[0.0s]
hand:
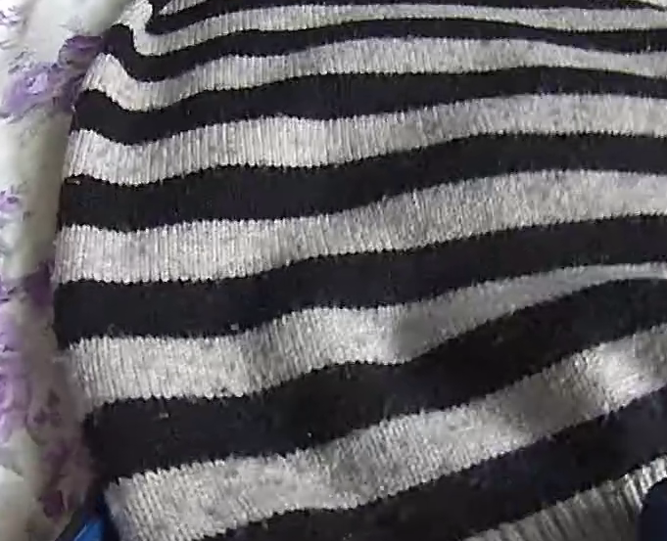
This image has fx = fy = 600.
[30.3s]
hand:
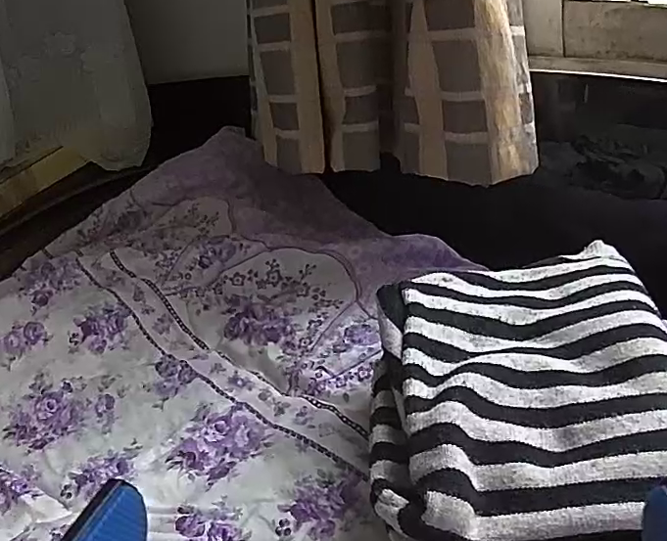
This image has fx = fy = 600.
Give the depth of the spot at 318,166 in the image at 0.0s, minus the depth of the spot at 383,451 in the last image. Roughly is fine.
-148 mm
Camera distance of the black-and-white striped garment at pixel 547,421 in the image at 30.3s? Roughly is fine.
299 mm
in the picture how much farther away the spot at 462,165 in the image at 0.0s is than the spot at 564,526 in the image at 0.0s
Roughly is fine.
49 mm
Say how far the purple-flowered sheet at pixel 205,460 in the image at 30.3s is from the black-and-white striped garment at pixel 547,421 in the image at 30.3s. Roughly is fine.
221 mm
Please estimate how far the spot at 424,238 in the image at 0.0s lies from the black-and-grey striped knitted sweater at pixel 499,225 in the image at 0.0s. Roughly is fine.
18 mm
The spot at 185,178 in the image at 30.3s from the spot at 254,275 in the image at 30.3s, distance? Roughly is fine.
178 mm
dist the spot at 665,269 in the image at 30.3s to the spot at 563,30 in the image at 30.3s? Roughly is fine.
309 mm
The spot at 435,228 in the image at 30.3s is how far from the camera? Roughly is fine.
717 mm
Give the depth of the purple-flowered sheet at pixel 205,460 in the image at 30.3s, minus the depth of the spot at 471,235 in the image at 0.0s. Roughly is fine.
242 mm
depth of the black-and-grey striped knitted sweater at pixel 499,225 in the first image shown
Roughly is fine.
138 mm
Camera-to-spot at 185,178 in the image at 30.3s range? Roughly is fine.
666 mm
